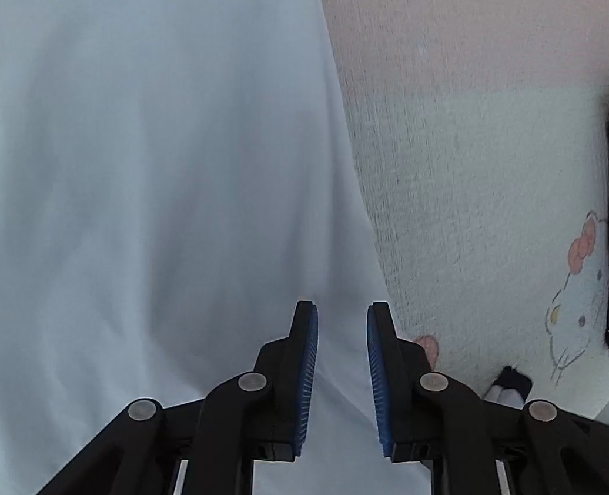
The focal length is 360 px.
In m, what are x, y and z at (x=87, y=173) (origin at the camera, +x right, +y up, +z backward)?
(-0.077, 0.024, -0.109)

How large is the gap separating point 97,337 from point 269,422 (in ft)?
0.273

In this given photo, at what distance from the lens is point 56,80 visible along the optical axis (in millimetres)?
101

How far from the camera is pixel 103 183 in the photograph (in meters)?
0.111

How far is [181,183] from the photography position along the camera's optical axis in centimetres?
11.7

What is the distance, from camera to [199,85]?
11.3 cm

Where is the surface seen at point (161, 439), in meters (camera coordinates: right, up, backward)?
(-0.031, -0.041, -0.066)

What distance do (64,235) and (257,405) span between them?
92mm

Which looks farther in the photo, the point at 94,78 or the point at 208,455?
the point at 94,78

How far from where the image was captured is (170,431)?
2.69 inches

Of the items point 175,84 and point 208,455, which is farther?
point 175,84

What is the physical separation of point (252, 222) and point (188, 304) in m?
0.038

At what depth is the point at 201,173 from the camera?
0.389ft

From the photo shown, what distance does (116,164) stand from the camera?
110 mm

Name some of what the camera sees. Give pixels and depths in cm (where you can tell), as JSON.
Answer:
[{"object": "pink cartoon-cat bedcover", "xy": [462, 51]}, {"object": "pale blue-white garment", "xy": [109, 139], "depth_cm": 10.9}]

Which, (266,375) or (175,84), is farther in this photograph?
(175,84)

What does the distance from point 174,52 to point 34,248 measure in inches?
3.43

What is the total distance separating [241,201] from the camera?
12.6cm
